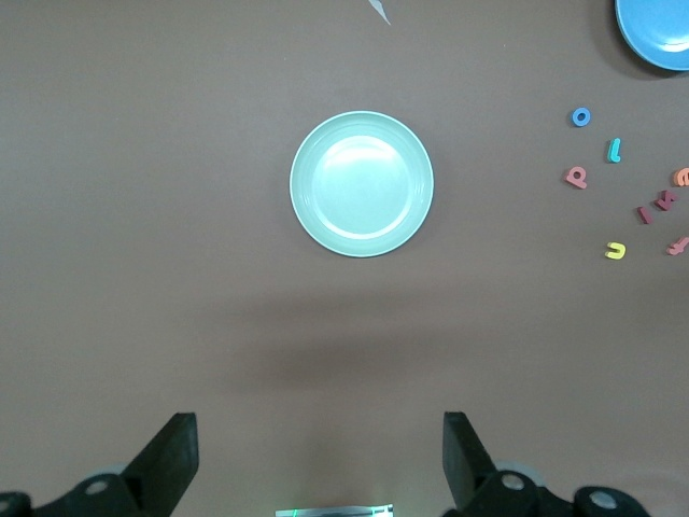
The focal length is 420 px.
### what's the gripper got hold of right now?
The gripper isn't holding or touching anything.

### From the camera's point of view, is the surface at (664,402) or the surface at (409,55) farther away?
the surface at (664,402)

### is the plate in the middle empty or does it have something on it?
it's empty

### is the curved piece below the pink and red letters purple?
no, it's yellow

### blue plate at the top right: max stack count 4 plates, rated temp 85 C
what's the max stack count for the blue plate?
4 plates

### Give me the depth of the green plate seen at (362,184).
23.4 inches

